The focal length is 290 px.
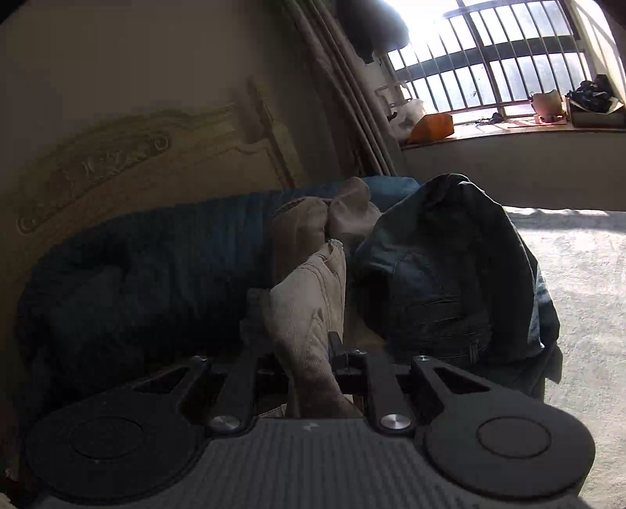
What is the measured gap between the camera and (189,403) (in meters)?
0.065

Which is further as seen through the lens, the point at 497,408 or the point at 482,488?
the point at 497,408

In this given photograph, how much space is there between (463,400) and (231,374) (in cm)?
6.5

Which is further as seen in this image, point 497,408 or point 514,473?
point 497,408

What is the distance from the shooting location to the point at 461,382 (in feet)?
0.247

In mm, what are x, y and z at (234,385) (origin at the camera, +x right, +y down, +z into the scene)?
(-21, 32, 74)

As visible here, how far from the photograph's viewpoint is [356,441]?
0.052 metres

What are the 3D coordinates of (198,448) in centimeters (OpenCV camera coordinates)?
(-2.3, 3.6, 4.8)

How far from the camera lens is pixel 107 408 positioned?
5.3 cm

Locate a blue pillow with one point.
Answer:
(137, 274)

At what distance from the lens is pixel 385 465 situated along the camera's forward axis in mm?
44

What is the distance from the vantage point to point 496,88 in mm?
1064

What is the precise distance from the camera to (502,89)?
3.412 feet

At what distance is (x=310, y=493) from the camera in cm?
3.8

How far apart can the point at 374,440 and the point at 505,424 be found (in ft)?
0.103

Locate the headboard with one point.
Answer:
(117,165)
